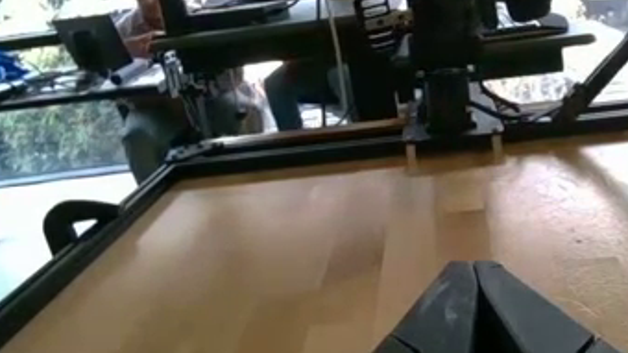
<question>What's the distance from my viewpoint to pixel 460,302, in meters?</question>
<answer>roughly 0.084 m</answer>
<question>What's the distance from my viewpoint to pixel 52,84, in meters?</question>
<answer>roughly 2.134 m</answer>
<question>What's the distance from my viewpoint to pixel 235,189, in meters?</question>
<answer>roughly 0.750 m</answer>
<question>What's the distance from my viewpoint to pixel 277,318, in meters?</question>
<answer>roughly 0.455 m</answer>
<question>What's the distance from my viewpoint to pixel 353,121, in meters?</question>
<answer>roughly 1.108 m</answer>
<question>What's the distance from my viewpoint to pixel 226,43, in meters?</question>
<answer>roughly 1.087 m</answer>
